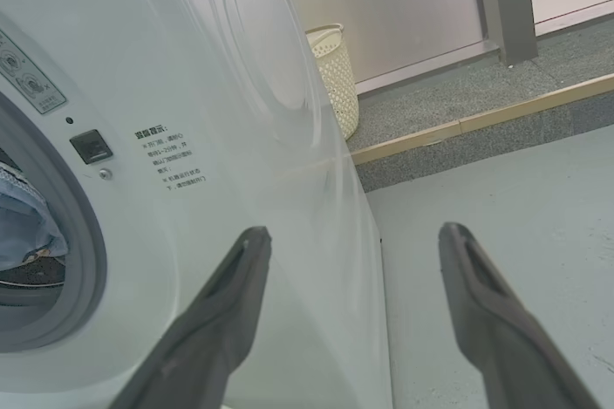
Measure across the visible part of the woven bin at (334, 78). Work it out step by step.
Physical size: about 26.5 cm
Edge pixels: (323, 25), (348, 137)
Size in the image = sqrt((348 - 323)^2 + (137 - 25)^2) = 115 px
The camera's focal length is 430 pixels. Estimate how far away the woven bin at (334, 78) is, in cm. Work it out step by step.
Depth = focal length * physical size / size in the image = 430 * 26.5 / 115 = 99.1 cm
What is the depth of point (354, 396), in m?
0.424
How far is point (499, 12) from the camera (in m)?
1.026
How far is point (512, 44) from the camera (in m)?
1.063
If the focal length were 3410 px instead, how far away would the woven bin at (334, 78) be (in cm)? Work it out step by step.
Depth = focal length * physical size / size in the image = 3410 * 26.5 / 115 = 785.8 cm
